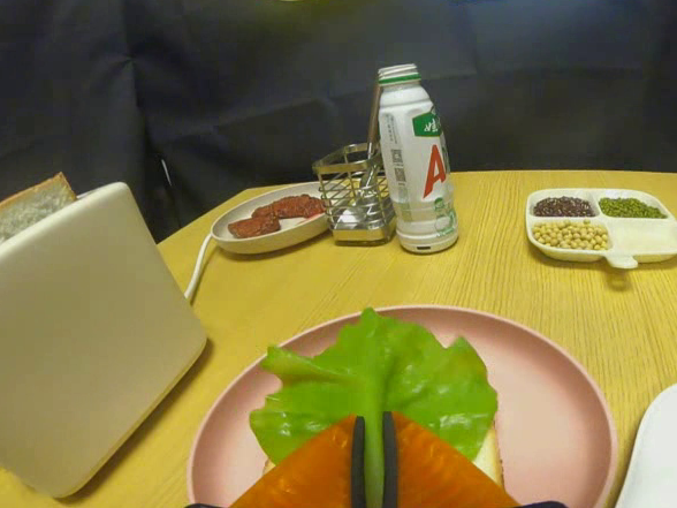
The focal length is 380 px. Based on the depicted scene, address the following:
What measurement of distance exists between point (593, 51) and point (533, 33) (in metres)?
0.113

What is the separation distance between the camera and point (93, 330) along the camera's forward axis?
0.206 meters

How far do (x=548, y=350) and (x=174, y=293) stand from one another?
10.37 inches

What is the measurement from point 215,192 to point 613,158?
937 mm

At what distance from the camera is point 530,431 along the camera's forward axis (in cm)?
15.0

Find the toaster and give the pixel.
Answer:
(54, 346)

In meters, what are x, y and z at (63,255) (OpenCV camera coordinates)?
(-0.171, -0.002, 0.189)

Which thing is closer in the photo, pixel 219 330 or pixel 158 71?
pixel 219 330

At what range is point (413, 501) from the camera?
7.9cm

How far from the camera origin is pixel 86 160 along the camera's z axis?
82.6cm

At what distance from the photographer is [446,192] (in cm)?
35.0

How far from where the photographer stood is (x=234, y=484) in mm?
158

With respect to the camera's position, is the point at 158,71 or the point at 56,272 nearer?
the point at 56,272

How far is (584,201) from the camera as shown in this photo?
0.358 metres

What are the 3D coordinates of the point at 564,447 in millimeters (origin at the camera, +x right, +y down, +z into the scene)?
(104, 104, 131)

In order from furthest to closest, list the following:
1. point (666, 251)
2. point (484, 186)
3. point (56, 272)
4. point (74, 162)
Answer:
1. point (74, 162)
2. point (484, 186)
3. point (666, 251)
4. point (56, 272)

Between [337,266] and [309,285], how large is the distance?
0.042m

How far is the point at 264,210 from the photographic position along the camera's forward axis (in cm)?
58.8

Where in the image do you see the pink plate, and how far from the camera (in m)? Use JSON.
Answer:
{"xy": [550, 393], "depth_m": 0.162}
